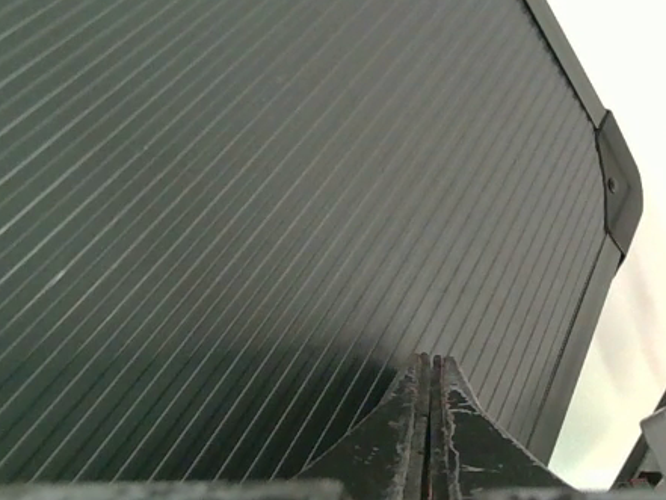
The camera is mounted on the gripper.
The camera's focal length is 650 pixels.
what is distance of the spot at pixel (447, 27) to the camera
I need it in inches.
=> About 7.2 in.
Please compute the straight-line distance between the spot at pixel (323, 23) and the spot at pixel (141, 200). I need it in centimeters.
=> About 6.4 cm.
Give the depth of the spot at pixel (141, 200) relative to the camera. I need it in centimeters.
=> About 11.8 cm.
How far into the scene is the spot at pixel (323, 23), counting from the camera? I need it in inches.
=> About 6.0 in.
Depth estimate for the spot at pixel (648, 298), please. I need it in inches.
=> About 17.3 in.
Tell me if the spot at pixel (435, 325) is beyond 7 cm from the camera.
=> Yes.
